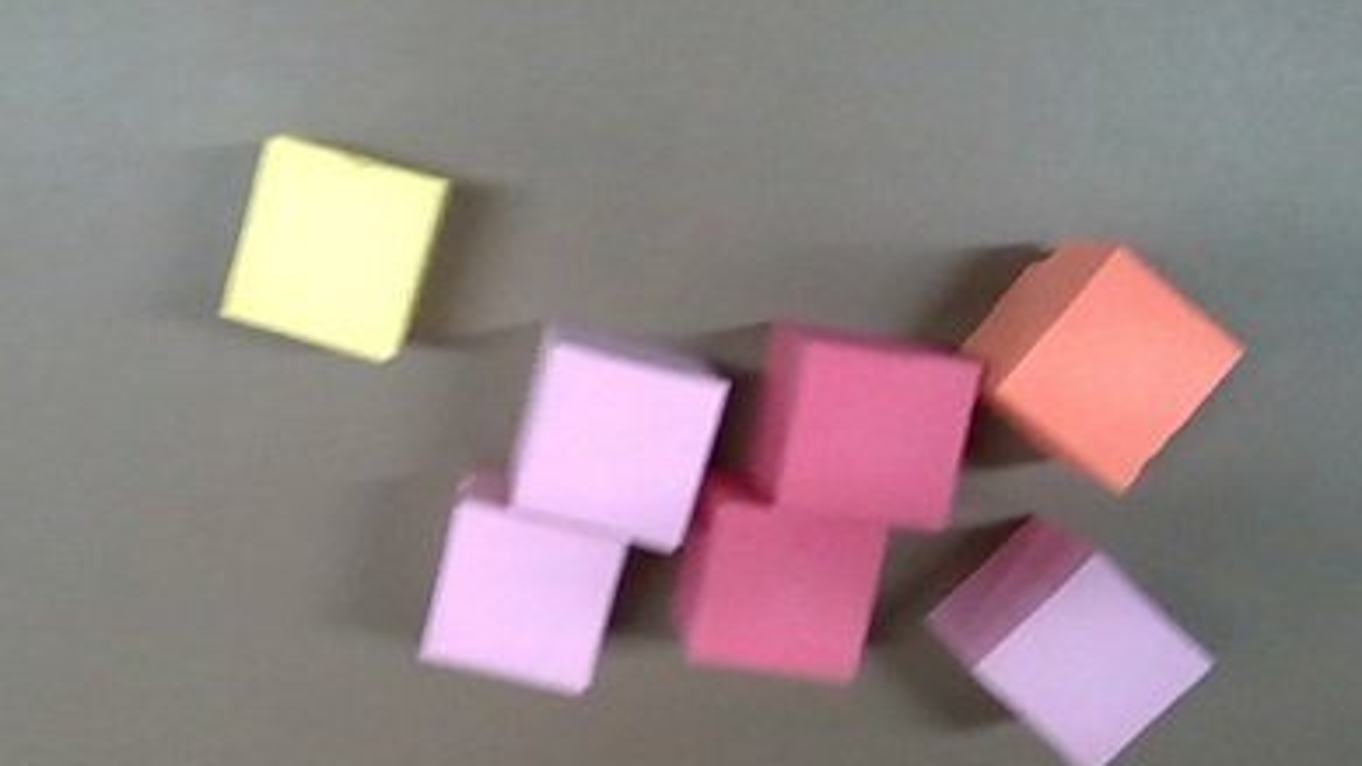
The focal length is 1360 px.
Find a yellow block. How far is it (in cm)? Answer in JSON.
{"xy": [341, 229], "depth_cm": 45.5}
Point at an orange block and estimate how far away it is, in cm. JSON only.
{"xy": [1101, 362], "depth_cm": 46.2}
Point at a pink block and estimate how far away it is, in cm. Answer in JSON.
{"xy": [863, 421], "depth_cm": 46.8}
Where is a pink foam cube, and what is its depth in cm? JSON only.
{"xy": [1048, 624], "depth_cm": 48.1}
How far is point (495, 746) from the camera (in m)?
0.559
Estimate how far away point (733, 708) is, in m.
0.554
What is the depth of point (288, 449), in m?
0.532
